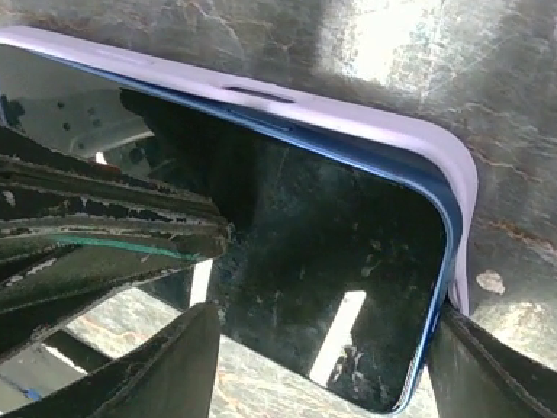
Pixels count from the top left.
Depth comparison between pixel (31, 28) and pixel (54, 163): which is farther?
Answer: Pixel (31, 28).
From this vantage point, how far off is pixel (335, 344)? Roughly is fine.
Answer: 147 mm.
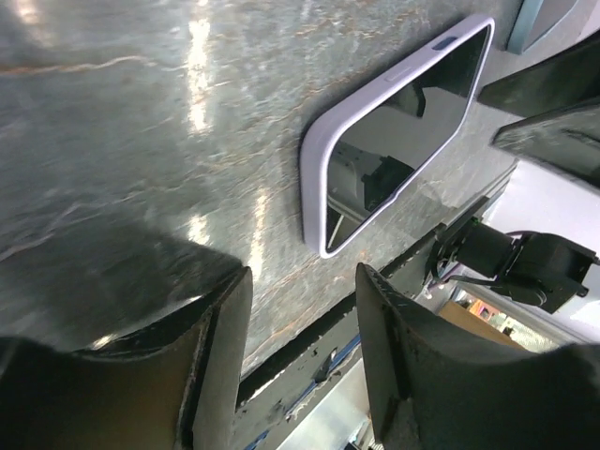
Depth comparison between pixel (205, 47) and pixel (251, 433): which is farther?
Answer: Pixel (251, 433).
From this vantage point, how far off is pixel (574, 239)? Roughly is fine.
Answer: 704 mm.
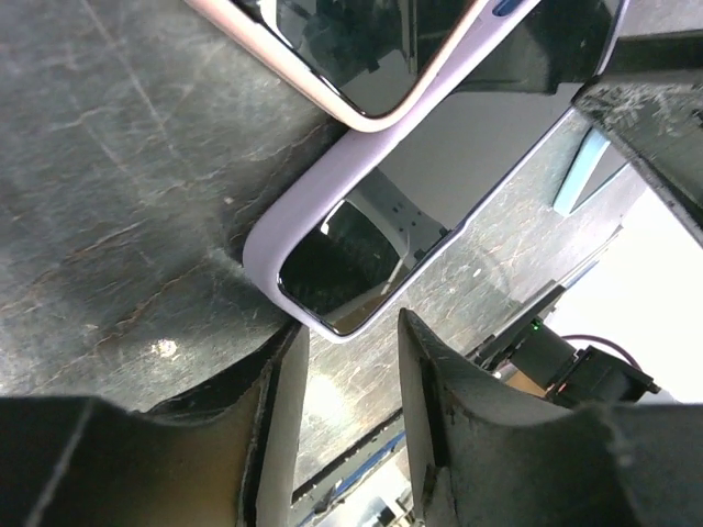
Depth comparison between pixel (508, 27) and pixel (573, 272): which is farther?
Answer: Pixel (573, 272).
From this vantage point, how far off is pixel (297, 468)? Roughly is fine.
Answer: 261 mm.
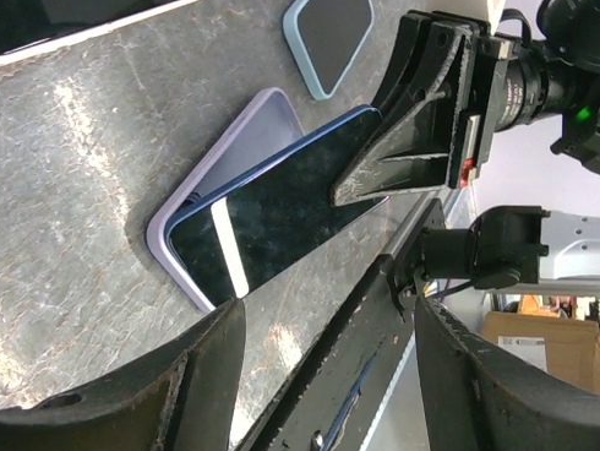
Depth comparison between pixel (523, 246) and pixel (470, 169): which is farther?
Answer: Pixel (523, 246).
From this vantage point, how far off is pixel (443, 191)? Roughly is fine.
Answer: 706 mm.
